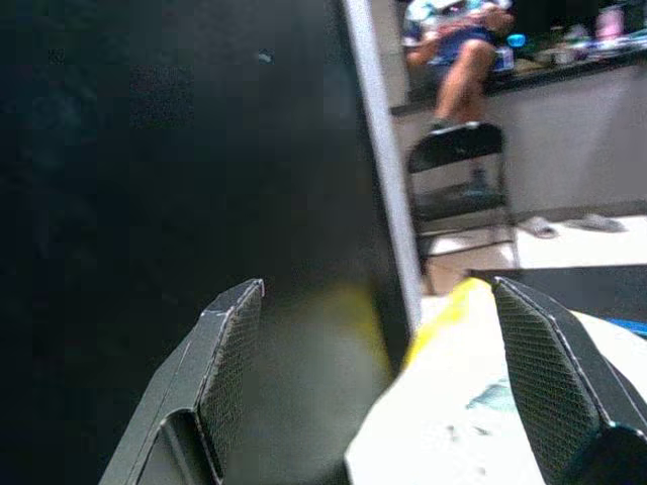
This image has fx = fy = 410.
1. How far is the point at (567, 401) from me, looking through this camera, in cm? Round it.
7 centimetres
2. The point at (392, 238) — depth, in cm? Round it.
114 centimetres
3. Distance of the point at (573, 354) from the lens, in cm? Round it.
8 centimetres
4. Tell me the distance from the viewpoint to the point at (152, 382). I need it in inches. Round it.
3 inches
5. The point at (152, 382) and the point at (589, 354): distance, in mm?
83 millimetres
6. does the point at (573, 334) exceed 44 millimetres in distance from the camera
Yes
